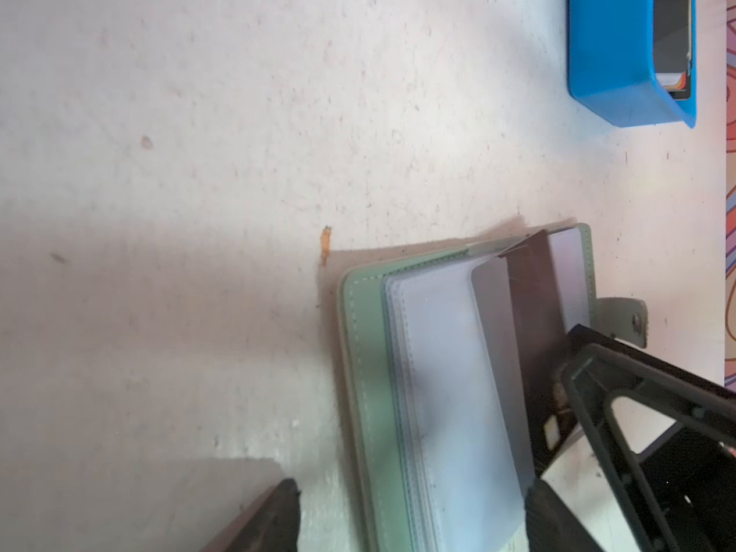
From where the picture was taken, the dark card at <530, 314> is about 14.6 centimetres away.
The estimated distance from point <37, 274> to the dark card at <530, 314> is 14.1 centimetres.
The photo places point <315, 120> at a depth of 10.4 centimetres.
The estimated depth of point <195, 288> from the camera is 8.7 centimetres.
Looking at point <656, 504> and point <37, 274>, what sits nearer the lens is point <37, 274>.
From the viewpoint of this photo, point <161, 426> is 8.3 centimetres away.
